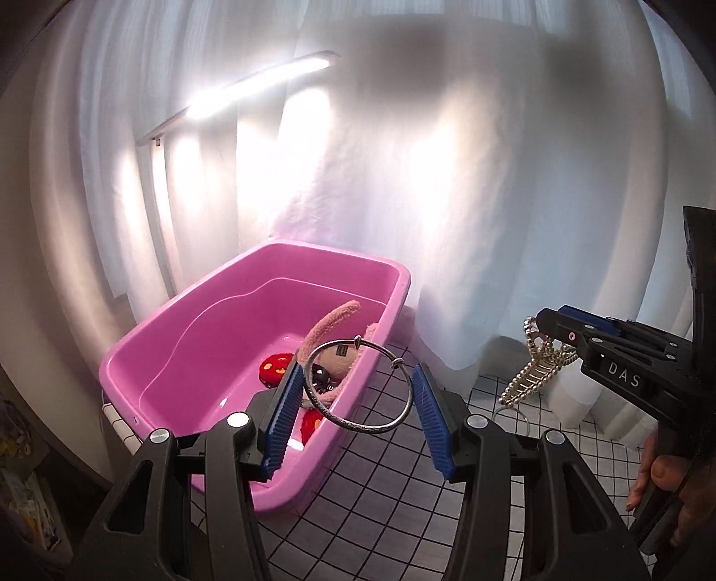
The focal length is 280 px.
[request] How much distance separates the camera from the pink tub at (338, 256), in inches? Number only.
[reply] 16.4
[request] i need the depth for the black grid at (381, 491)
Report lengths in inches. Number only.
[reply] 11.4
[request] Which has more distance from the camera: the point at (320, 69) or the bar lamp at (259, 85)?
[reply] point at (320, 69)
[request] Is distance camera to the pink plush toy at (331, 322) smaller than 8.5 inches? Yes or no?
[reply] no
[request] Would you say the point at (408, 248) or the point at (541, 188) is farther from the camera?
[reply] point at (408, 248)
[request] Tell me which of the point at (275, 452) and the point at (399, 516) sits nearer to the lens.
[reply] point at (275, 452)
